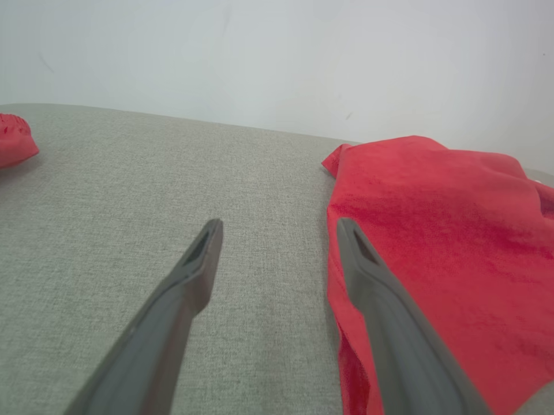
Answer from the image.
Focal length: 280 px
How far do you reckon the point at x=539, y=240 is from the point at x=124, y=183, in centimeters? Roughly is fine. 36
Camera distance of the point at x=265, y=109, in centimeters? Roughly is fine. 59
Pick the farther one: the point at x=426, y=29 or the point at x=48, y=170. point at x=426, y=29
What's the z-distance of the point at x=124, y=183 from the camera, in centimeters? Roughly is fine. 25
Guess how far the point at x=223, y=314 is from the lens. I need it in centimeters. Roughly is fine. 17
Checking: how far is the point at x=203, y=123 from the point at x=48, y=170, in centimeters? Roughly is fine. 21
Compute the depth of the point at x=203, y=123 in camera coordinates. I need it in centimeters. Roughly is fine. 41
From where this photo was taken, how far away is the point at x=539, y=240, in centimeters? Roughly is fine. 23
